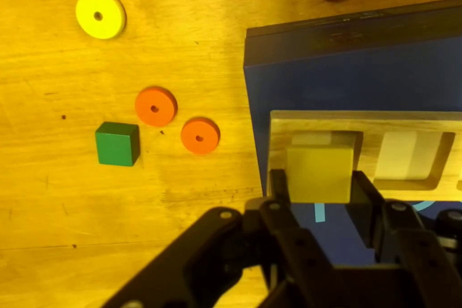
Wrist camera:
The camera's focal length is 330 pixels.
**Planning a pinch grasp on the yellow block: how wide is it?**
0.031 meters.

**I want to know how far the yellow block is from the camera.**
0.156 meters.

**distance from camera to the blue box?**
0.177 meters.

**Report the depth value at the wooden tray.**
0.177 meters.

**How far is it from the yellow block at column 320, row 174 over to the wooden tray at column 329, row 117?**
0.036 meters.

